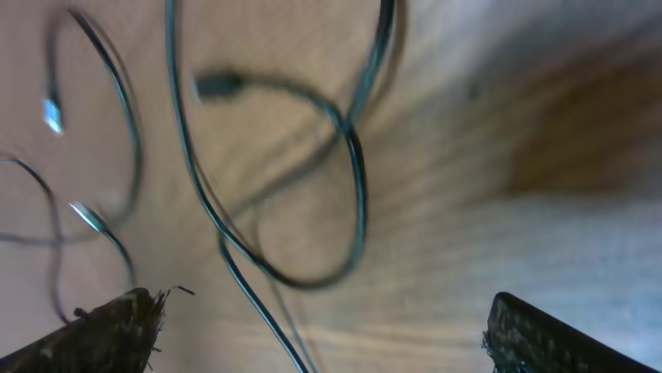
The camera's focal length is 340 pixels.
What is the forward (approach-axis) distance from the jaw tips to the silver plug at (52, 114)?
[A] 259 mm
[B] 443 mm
[A] 259 mm

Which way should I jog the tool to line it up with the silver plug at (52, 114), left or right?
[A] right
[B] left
[B] left

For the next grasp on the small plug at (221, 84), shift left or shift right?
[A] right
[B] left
[B] left

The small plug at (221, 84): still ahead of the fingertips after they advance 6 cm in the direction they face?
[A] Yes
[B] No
[A] Yes

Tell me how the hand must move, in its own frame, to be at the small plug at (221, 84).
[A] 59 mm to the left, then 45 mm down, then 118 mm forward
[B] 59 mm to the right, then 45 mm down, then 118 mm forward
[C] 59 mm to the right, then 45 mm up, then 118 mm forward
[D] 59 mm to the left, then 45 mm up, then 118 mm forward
[D] 59 mm to the left, then 45 mm up, then 118 mm forward

